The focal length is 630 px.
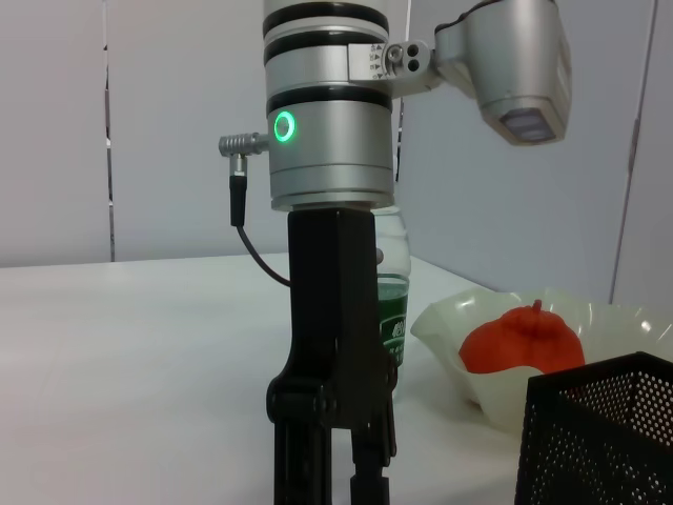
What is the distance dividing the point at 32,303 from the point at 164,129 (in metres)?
0.293

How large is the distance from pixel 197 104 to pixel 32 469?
0.569 meters

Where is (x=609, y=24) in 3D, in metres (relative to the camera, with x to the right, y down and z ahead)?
(0.252, -0.218, 0.610)

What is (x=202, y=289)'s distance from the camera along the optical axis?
715mm

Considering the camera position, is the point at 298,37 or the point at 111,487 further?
the point at 111,487

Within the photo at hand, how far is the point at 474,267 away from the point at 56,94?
0.552 m

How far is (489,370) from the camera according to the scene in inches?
17.46

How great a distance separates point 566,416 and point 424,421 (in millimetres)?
215

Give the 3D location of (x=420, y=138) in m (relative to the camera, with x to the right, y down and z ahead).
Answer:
(0.108, -0.164, 0.903)

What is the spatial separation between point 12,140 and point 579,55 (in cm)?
64.2

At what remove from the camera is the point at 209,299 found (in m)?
0.682

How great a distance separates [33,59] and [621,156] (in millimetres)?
653

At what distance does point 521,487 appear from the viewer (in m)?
0.262

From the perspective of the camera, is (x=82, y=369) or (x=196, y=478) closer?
(x=196, y=478)

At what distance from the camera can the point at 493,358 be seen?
1.461 ft

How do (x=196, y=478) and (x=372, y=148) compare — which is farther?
(x=196, y=478)

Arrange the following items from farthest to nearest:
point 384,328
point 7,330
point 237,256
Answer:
point 237,256, point 7,330, point 384,328

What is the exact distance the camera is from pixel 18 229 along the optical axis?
785 mm

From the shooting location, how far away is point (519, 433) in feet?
1.399

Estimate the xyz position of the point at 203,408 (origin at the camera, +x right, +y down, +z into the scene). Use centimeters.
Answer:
(-9.7, 10.7, 44.2)

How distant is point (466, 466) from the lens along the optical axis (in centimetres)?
38.7

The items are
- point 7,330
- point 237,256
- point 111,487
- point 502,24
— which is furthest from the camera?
point 237,256

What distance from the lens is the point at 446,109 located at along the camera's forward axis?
0.843m
